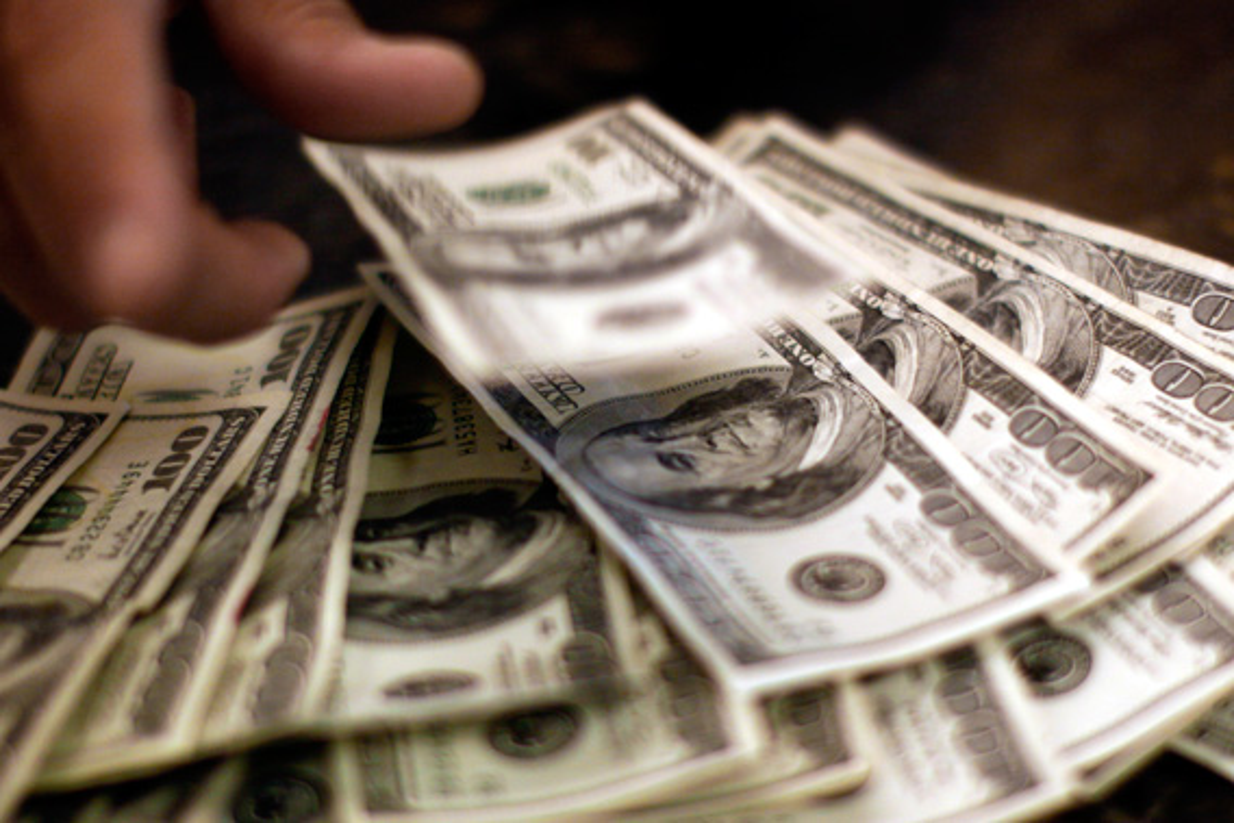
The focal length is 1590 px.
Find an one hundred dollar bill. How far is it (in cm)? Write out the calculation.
Location: (785, 494)
Edge pixels: (368, 272), (1039, 611)
Span in pixels = √((1039 - 368)² + (611 - 272)²) = 752 px
Physical span ≈ 13.2 cm
Depth = focal length × physical span / span in pixels = 1590 × 13.2 / 752 = 27.9 cm
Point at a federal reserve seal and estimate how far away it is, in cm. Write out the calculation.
Location: (1052, 661)
Edge pixels: (1011, 643), (1087, 676)
Span in pixels = √((1087 - 1011)² + (676 - 643)²) = 83 px
Physical span ≈ 1.4 cm
Depth = focal length × physical span / span in pixels = 1590 × 1.4 / 83 = 26.8 cm
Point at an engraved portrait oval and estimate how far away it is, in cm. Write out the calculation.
Location: (731, 450)
Edge pixels: (557, 454), (883, 441)
Span in pixels = √((883 - 557)² + (454 - 441)²) = 326 px
Physical span ≈ 6.0 cm
Depth = focal length × physical span / span in pixels = 1590 × 6.0 / 326 = 29.3 cm
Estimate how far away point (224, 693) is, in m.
0.25
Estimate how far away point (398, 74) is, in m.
0.27
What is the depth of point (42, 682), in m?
0.25
